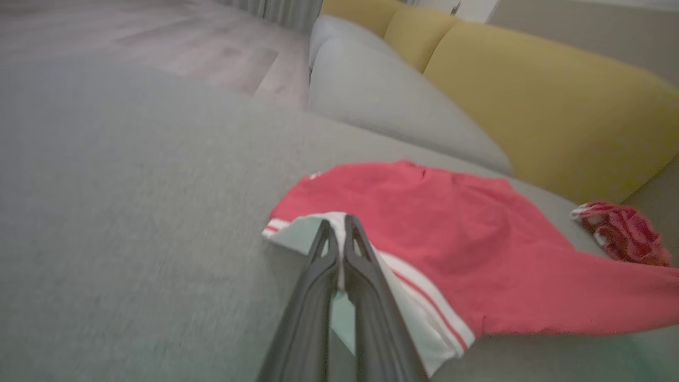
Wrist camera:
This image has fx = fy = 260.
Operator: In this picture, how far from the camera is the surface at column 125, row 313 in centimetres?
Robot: 13cm
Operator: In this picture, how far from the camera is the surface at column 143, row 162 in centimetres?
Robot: 20cm
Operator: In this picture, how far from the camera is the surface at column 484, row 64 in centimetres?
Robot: 102cm
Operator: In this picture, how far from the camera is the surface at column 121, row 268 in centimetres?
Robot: 14cm
